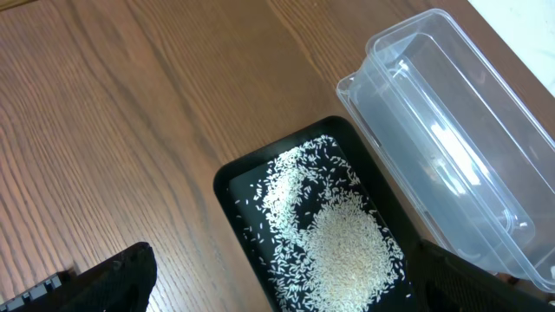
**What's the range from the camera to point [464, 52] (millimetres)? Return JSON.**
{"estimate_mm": 353}

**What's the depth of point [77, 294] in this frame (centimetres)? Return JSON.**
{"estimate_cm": 6.1}

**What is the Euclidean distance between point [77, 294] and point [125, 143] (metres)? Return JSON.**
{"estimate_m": 0.326}

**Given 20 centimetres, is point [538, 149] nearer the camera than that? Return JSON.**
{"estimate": false}

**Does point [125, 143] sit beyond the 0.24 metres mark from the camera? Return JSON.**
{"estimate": true}

